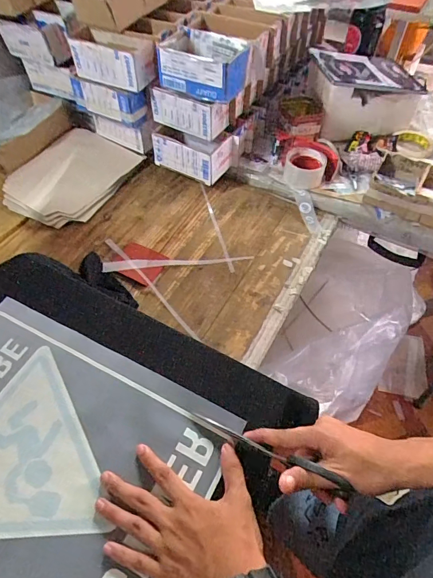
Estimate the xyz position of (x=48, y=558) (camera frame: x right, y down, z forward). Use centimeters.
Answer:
(-16.4, 26.3, 38.3)

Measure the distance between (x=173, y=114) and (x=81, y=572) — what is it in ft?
2.574

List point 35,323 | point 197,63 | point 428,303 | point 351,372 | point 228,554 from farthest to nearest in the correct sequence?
point 428,303 → point 351,372 → point 197,63 → point 35,323 → point 228,554

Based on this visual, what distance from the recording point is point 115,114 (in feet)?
2.770

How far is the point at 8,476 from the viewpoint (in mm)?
423

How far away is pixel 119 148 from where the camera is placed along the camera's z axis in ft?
3.135

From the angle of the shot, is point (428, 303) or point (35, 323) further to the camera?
point (428, 303)

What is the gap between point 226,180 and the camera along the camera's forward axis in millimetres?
888

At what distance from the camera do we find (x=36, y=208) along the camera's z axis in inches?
32.43

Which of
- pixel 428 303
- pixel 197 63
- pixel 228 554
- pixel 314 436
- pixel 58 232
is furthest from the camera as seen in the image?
pixel 428 303

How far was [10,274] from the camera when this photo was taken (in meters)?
0.587

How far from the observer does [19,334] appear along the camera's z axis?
1.727 feet

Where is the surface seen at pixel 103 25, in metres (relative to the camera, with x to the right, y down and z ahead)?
(-0.226, -0.526, 0.785)

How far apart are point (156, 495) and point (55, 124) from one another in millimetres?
880

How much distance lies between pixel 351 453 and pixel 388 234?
558mm

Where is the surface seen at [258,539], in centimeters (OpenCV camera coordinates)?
(3.8, 22.9, 35.9)

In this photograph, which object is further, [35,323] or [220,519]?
[35,323]

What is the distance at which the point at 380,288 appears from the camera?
1.058 metres

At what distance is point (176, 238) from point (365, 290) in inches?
22.43

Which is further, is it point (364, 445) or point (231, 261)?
point (231, 261)

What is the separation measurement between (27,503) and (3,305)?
26.8 cm

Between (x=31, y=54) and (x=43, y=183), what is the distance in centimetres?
30.1

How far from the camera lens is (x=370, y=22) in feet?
3.029
